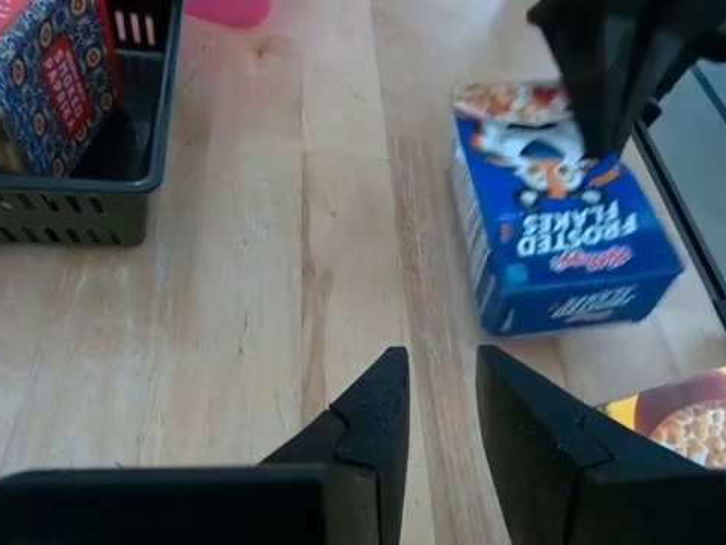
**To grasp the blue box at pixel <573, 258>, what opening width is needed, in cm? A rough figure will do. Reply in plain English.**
My estimate is 8 cm.

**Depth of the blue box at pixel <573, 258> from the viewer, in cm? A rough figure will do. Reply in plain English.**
19 cm.

